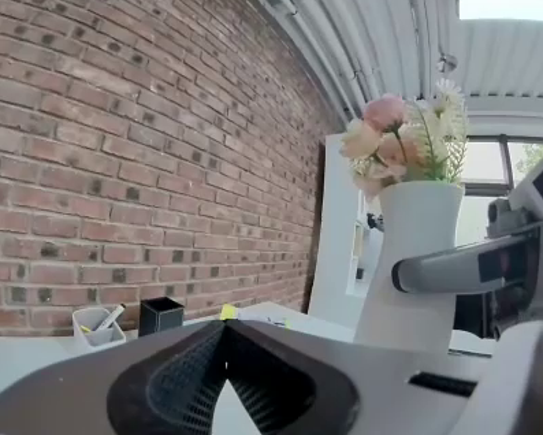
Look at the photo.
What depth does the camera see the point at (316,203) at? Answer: approx. 157.0 cm
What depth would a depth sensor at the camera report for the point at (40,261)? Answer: approx. 27.5 cm
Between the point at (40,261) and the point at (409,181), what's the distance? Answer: approx. 64.6 cm
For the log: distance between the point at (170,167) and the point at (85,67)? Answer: approx. 37.7 cm
